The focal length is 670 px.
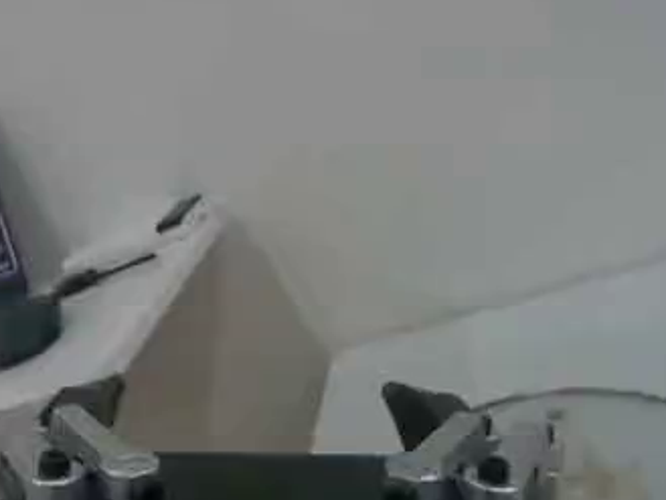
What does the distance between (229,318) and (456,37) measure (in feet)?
1.34

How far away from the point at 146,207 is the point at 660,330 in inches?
21.41

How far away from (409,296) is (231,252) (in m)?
0.21

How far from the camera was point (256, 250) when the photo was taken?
787 millimetres

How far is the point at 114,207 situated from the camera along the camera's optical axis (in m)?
0.80

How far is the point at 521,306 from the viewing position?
74.5 centimetres

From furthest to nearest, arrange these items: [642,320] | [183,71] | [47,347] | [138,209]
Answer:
[138,209] > [183,71] > [642,320] > [47,347]

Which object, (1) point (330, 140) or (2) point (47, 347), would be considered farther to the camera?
(1) point (330, 140)

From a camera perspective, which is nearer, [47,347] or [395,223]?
[47,347]

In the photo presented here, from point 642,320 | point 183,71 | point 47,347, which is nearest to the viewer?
point 47,347

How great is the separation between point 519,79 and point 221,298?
40.9cm

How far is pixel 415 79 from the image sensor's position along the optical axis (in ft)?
2.31

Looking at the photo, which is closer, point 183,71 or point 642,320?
point 642,320

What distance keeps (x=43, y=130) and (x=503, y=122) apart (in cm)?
52.9

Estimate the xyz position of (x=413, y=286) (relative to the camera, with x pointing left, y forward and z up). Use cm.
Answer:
(-8.7, 77.4, -4.0)

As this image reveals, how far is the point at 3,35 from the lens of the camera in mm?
745

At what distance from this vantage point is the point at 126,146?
76.8 cm

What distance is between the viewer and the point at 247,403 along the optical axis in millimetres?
852

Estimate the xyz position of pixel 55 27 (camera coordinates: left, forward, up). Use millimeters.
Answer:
(322, 734, 260)

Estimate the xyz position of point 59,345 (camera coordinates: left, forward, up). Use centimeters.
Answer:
(23.4, 54.9, -8.2)

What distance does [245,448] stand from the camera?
87.2 centimetres

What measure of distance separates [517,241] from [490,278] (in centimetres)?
4.9

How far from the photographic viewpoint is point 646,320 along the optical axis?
646 mm
